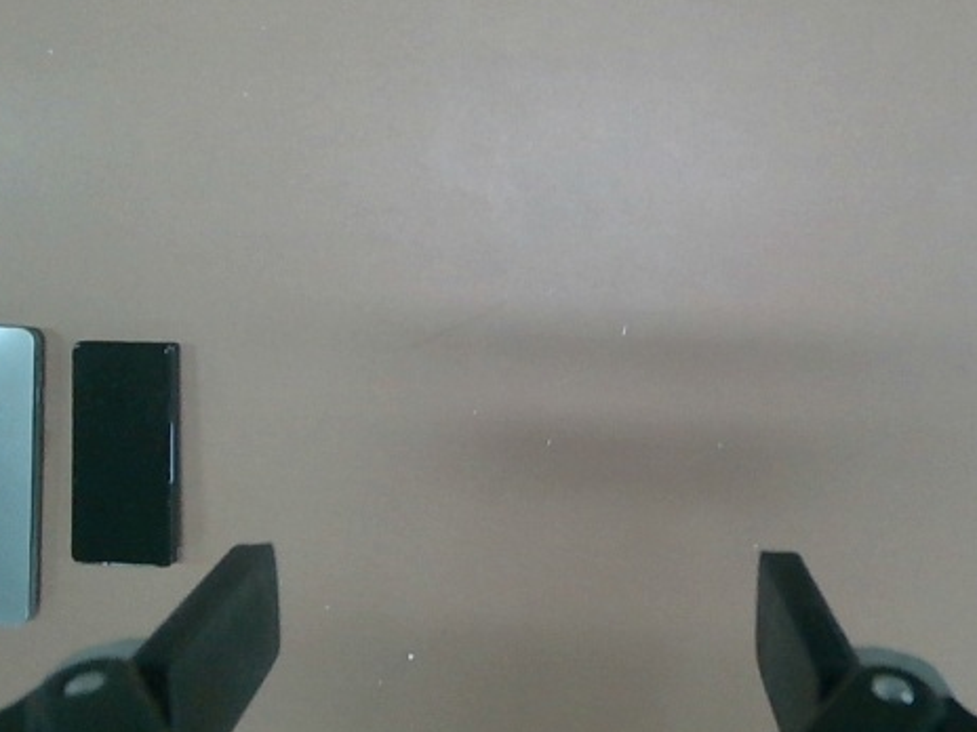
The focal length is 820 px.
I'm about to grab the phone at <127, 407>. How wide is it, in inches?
2.9

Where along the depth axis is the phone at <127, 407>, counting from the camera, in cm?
56.6

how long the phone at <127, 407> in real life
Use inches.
6.1

